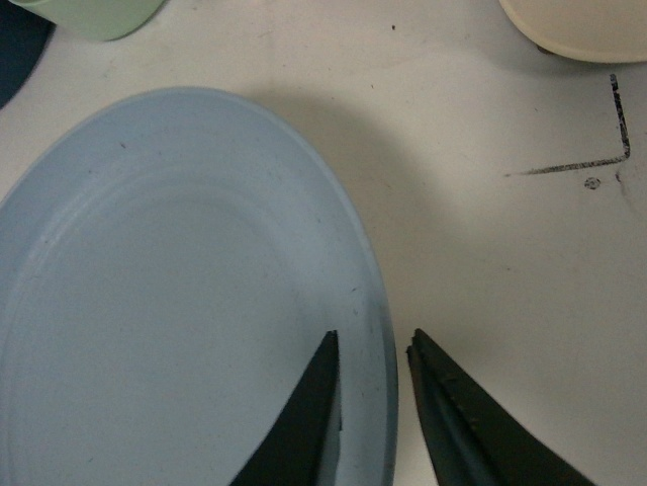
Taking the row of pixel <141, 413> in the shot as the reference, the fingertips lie above it.
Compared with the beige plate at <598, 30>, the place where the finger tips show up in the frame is lower.
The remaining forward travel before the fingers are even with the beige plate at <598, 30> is 6.8 cm.
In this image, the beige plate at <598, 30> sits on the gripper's right.
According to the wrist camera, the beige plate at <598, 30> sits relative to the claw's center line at 6.6 cm up.
